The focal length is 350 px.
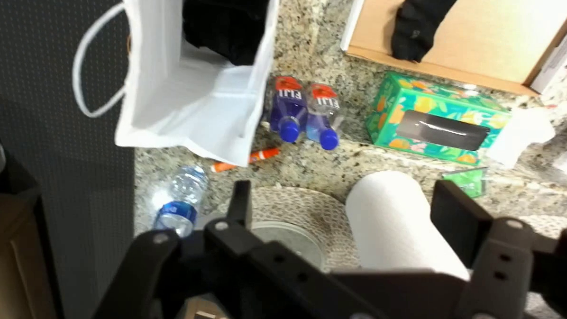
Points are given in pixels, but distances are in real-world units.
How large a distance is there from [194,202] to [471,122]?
528 millimetres

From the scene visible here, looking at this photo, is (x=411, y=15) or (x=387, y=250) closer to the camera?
(x=387, y=250)

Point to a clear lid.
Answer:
[289,239]

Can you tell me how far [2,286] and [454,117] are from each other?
2025 millimetres

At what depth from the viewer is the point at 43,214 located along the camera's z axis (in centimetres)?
193.6

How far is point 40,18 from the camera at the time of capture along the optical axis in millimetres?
1377

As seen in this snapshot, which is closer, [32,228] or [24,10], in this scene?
[24,10]

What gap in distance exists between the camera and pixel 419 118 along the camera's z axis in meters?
0.638

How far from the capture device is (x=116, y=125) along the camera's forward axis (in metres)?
1.647

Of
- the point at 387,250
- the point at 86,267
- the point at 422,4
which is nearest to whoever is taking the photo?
the point at 387,250

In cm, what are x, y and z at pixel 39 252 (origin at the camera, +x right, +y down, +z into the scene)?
(-135.3, 51.6, 191.3)

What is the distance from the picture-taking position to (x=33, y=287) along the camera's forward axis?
6.237ft

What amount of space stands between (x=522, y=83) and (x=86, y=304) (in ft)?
9.077

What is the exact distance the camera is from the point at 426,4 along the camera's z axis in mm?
602

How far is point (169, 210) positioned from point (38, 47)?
134.1 cm

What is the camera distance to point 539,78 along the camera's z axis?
0.687 meters

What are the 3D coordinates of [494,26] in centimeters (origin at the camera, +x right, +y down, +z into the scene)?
(38.3, -24.1, 63.8)

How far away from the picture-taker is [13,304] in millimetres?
1727
